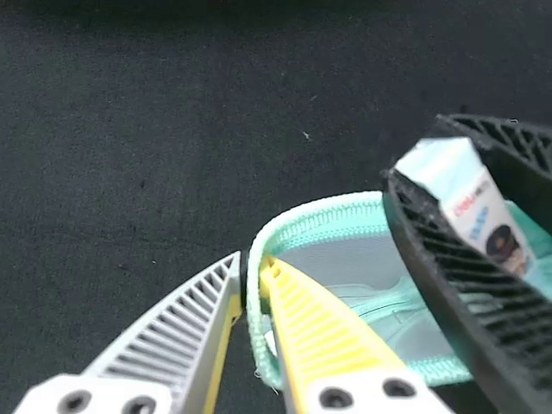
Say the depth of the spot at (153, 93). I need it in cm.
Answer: It's about 30.7cm away.
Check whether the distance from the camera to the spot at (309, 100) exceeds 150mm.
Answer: Yep.
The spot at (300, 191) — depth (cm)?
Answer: About 29.1cm from the camera.
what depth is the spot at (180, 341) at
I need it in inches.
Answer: The spot at (180, 341) sits about 3.6in away.
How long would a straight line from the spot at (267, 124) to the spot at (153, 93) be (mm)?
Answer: About 92mm apart.
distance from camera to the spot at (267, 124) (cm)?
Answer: Looks like 30.1cm.
